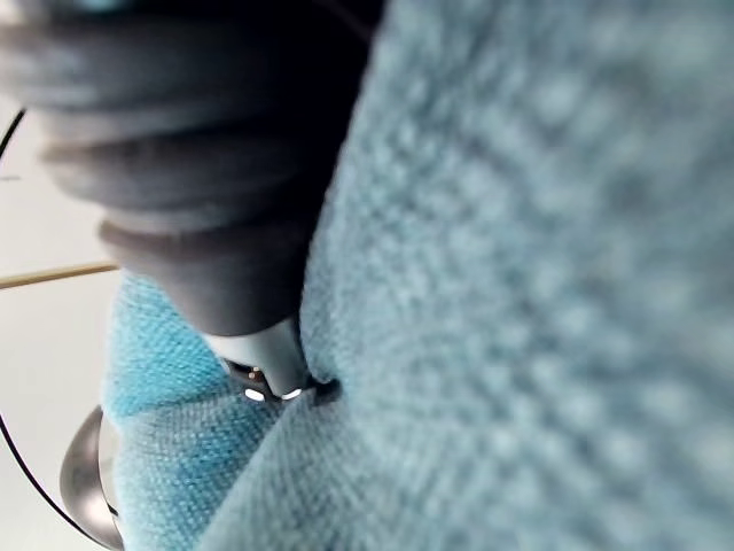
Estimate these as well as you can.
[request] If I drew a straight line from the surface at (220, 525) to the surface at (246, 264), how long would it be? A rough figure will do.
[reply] 51 mm
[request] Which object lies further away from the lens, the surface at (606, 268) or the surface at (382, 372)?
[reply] the surface at (382, 372)
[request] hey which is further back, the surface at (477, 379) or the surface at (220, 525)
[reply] the surface at (220, 525)
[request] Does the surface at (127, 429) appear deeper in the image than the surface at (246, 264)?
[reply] yes
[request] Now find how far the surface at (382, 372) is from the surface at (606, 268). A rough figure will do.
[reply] 34 mm
